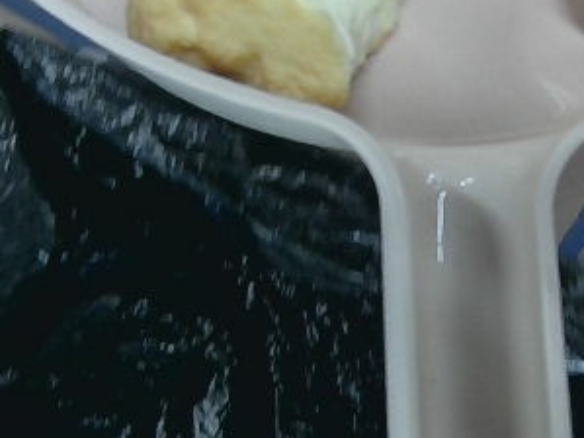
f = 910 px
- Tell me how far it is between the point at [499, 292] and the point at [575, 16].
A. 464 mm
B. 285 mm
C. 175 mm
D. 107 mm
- D
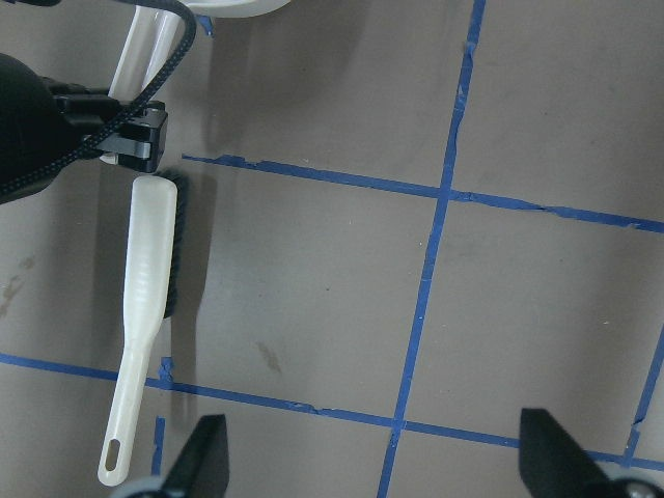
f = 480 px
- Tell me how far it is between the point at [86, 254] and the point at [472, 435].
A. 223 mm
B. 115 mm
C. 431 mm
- C
